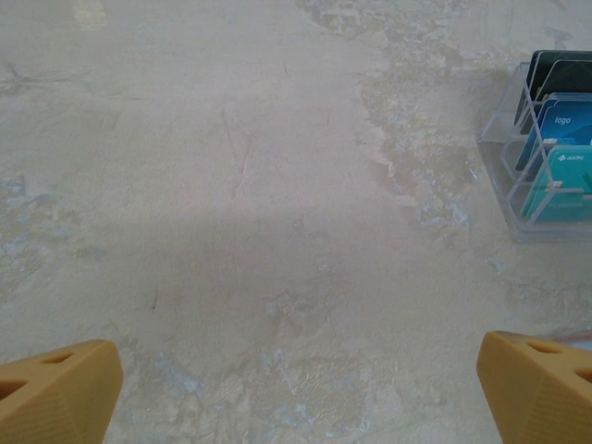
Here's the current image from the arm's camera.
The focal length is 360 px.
Were the photo reflected across its horizontal midline, where would the teal credit card near (x=570, y=161) end up, left or right?
a: right
b: left
-> a
Suppose the right side of the image were blacked out. Would the teal credit card near (x=570, y=161) be hidden?
a: no
b: yes
-> b
